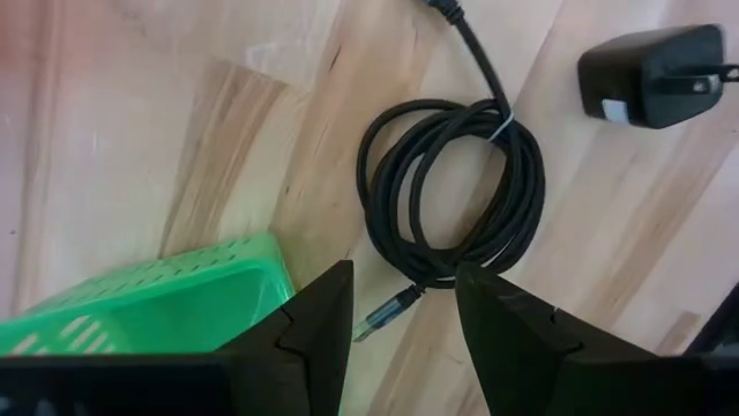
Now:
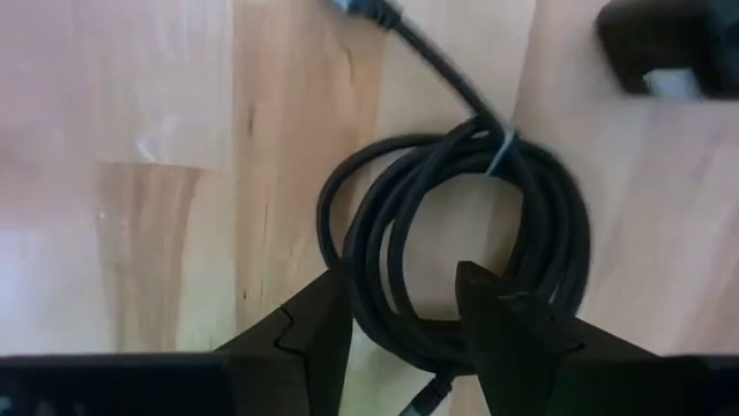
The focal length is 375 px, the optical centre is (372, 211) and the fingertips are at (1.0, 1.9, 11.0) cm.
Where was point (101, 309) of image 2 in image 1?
[172, 176]
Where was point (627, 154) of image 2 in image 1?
[578, 154]
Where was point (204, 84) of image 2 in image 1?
[311, 23]
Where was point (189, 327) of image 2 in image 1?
[236, 207]
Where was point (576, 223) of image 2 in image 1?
[536, 195]
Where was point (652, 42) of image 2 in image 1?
[610, 80]
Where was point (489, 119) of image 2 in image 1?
[500, 101]
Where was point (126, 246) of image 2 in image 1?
[210, 129]
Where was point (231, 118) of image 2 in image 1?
[322, 53]
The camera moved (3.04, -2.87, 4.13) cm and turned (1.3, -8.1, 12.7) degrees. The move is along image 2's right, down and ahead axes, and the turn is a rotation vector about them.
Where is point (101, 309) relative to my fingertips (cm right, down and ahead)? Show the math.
In image 1: (172, 176)
Lens distortion: small
Corrected for the turn = (172, 176) rotated by (-1.3, 8.1, -12.7) degrees = (234, 223)
Shift in x = 234 − 101 = 133 px
Pixels from centre = 234 − 372 = -138 px
Depth = (focal length × move right − pixels from centre × move ahead) / shift = (375 × 3.04 − (-138) × 4.13) / 133 = (1140 − (-569.94)) / 133 = 1709.94 / 133 = 12.9 cm
Right of the camera ≈ -9.5 cm
Down from the camera ≈ 3.4 cm
Offset = (right, down, depth) − fingertips = (-9.5, 3.4, 12.9) − (1.0, 1.9, 11.0) = (-10.5, 1.5, 1.9) cm
Between the fingers? no
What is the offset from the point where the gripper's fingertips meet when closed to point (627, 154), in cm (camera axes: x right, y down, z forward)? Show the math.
In image 1: (578, 154)
Lens distortion: small
Corrected for the turn = (578, 154) rotated by (-1.3, 8.1, -12.7) degrees = (633, 104)
Shift in y = 104 − 154 = -50 px
Pixels from centre = 104 − 211 = -107 px
Depth = (focal length × move down − pixels from centre × move ahead) / shift = (375 × (-2.87) − (-107) × 4.13) / (-50) = (-1076.25 − (-441.91)) / (-50) = -634.34 / (-50) = 12.7 cm
Right of the camera = (x − centre x) × depth / focal length = (627 − 372) × 12.7 / 375 = 8.6 cm
Down from the camera = (y − centre y) × depth / focal length = (154 − 211) × 12.7 / 375 = -1.9 cm
Offset = (right, down, depth) − fingertips = (8.6, -1.9, 12.7) − (1.0, 1.9, 11.0) = (7.6, -3.8, 1.7) cm
Between the fingers? no
